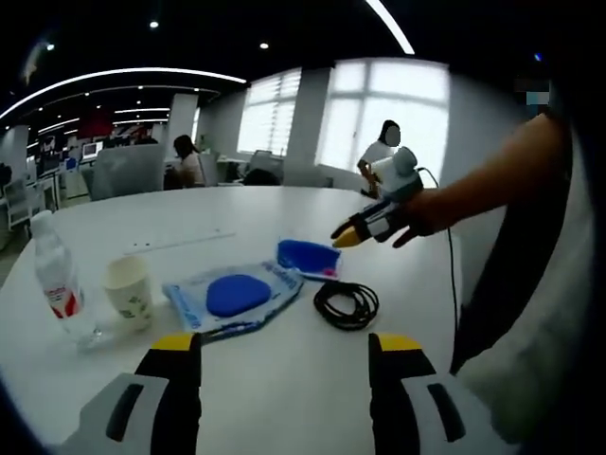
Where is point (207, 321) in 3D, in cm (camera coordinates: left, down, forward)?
(11.6, 10.9, 23.0)

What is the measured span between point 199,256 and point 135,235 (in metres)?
0.22

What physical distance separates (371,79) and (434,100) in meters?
0.92

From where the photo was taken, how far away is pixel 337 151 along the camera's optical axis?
256.9cm

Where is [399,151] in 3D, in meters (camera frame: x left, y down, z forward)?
(-0.162, -0.137, 0.265)

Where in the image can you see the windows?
(383, 114)

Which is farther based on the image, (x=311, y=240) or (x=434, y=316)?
(x=311, y=240)

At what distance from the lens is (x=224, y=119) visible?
443.8 centimetres

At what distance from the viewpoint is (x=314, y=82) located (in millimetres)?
2481

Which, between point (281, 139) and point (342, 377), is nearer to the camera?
point (342, 377)

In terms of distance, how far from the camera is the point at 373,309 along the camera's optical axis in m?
0.32

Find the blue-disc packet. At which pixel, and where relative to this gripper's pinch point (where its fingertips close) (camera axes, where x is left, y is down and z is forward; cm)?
(237,296), offset (8.7, 3.7, 16.3)

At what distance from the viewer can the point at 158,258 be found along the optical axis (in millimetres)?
347

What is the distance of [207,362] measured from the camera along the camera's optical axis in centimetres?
18.8

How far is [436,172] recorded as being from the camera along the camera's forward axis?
1672 millimetres

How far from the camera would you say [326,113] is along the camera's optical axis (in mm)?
2520

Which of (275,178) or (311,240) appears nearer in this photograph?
(311,240)

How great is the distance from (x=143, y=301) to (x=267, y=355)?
171mm

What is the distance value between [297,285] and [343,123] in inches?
107.82

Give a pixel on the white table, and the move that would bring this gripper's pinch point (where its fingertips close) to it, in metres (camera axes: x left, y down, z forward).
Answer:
[284, 213], offset (0.040, -0.139, 0.588)
